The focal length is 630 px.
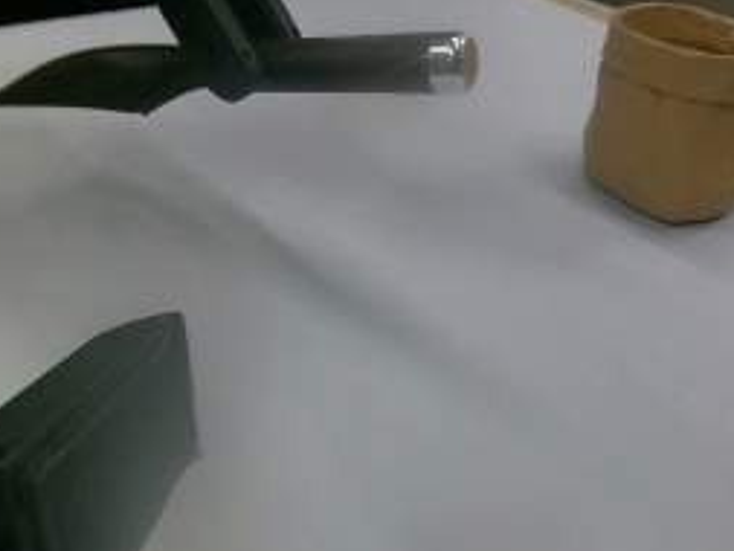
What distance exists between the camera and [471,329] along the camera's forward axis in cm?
23.7

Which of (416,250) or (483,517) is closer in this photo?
(483,517)

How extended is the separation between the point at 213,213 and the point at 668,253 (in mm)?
208

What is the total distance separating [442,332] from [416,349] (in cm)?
1.3

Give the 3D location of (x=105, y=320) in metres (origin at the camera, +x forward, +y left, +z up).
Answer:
(0.248, 0.098, -0.017)

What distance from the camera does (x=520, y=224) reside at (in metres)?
0.288

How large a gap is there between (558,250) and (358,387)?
114 millimetres

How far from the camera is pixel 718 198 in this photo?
0.273 metres

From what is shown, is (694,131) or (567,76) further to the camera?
(567,76)

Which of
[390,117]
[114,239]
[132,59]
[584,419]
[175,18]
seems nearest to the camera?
[584,419]

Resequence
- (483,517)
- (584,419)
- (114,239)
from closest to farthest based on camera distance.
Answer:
(483,517) < (584,419) < (114,239)

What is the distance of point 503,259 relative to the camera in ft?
0.880

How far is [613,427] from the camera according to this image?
0.651 feet

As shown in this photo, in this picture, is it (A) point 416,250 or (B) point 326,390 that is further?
(A) point 416,250

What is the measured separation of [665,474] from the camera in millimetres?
184

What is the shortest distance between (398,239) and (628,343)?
4.24 inches

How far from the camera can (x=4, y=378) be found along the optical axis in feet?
0.744

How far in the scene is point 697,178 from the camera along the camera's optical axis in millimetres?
267

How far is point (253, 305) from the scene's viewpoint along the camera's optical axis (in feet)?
0.825

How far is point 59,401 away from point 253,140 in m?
0.303

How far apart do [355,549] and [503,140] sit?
24.7 cm

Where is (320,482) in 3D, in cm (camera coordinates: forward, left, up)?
(18.9, 1.3, -6.2)

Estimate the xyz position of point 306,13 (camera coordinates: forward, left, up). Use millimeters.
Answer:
(523, 48, 213)
